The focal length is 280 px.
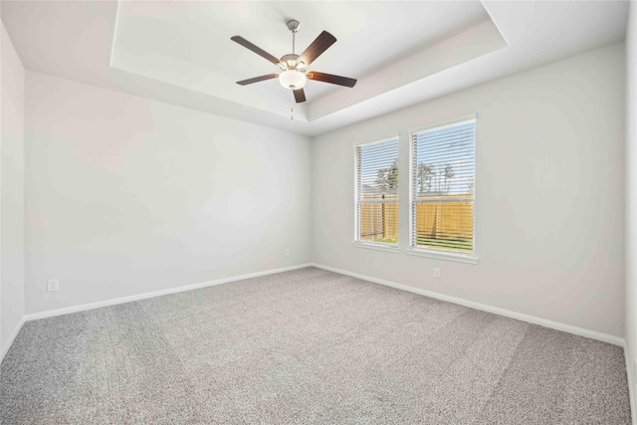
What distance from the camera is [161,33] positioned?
271 cm

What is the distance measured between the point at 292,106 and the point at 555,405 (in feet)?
13.7

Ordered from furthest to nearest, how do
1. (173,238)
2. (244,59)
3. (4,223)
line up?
(173,238) > (244,59) > (4,223)

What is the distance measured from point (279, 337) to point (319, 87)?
3213 millimetres

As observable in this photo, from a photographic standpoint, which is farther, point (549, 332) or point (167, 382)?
point (549, 332)

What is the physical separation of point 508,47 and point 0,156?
14.0ft

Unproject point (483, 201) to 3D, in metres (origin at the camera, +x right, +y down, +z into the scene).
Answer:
(1.88, -0.13, 3.21)

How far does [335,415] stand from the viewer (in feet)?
5.24

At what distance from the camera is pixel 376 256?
4359 millimetres

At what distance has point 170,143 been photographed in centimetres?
382

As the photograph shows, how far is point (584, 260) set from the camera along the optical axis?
8.41ft

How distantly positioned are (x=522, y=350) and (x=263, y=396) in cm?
208

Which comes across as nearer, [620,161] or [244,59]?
[620,161]

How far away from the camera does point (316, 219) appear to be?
5.44 m

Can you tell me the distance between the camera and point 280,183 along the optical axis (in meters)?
5.04

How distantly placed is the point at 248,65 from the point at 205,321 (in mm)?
2903

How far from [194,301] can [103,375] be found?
1550 mm

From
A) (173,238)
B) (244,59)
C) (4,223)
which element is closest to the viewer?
(4,223)

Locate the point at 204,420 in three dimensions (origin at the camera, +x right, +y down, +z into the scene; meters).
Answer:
(-0.63, 1.15, 1.56)

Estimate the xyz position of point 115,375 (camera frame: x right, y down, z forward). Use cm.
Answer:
(-142, 114, 197)

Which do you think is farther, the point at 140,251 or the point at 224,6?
the point at 140,251

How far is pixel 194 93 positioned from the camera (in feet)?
11.2

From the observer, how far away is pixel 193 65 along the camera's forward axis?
130 inches
